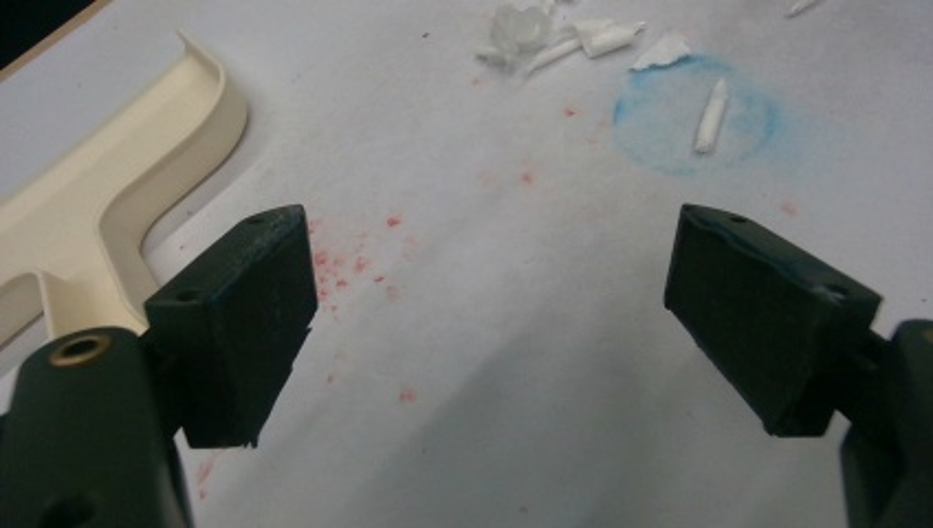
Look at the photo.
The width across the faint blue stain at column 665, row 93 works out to 4.5 cm.
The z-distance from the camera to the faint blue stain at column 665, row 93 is 15.2 cm.
